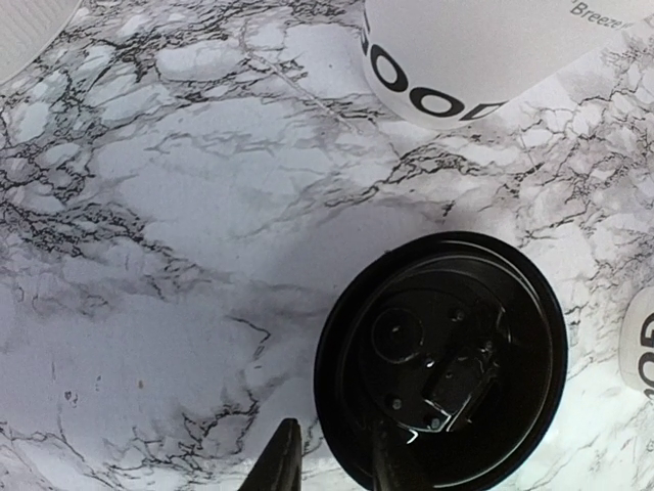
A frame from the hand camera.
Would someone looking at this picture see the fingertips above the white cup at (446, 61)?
No.
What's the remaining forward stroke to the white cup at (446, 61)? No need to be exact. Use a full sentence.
For the fingertips to be even with the white cup at (446, 61), the arm must advance 36 millimetres.
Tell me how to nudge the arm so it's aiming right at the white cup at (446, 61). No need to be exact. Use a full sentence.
To aim the arm at the white cup at (446, 61), jog it 31 millimetres to the right and 101 millimetres up.
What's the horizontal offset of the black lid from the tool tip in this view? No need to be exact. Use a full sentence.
The off-center distance of the black lid from the gripper centerline is 36 millimetres to the right.
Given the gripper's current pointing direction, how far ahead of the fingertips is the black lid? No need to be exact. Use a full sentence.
The fingertips would draw level with the black lid after a forward move of 24 millimetres.
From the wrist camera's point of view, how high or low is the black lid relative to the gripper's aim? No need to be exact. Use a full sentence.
To line the gripper up with the black lid in its own frame, it must move 12 millimetres up.
